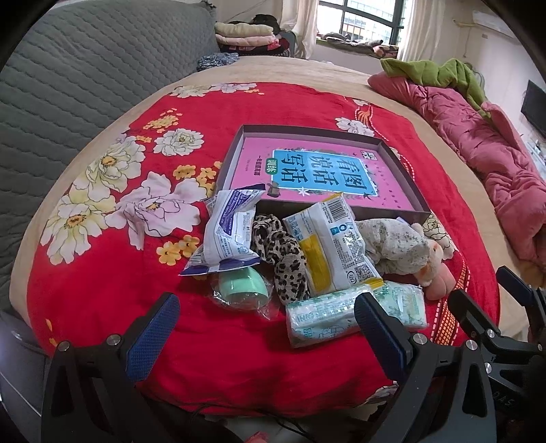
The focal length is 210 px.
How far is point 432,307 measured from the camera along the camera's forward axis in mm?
195

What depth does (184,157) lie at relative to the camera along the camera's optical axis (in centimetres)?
33.0

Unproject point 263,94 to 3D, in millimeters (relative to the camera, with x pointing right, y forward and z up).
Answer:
(-17, 528, 414)

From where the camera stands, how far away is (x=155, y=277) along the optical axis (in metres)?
0.197

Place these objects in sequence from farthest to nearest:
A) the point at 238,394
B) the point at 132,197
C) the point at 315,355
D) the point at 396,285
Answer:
the point at 132,197 → the point at 396,285 → the point at 315,355 → the point at 238,394

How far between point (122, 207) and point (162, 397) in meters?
0.247

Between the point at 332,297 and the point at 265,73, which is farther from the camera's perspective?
the point at 265,73

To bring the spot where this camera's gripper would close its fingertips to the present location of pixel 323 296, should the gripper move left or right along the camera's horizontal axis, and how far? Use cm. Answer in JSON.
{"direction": "right", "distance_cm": 4.6}

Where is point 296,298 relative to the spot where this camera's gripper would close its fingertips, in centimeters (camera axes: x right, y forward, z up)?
(2.6, 5.9, -2.6)

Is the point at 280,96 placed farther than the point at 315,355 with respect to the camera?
Yes

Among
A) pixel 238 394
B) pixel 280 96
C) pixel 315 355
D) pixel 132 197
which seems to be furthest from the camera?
pixel 280 96

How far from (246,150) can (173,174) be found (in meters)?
0.137

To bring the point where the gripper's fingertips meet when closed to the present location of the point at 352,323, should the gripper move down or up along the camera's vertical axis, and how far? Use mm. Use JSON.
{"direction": "down", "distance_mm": 41}

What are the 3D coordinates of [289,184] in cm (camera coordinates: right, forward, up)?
(2.9, 30.4, 7.3)

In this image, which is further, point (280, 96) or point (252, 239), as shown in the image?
point (280, 96)

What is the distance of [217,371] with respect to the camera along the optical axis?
0.158 metres

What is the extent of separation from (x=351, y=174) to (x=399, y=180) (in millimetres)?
95

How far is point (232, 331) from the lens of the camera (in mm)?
182

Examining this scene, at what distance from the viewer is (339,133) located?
1.251 feet

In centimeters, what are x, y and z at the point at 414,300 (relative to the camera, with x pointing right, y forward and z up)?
(15.9, 18.2, -7.3)

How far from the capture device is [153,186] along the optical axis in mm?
295

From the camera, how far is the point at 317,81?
2.480ft

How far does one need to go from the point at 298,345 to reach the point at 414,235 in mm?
153

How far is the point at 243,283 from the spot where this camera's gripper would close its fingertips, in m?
0.051

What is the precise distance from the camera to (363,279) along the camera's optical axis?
178 mm

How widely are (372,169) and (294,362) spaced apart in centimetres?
34.1

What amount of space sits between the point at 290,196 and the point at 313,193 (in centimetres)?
3.5
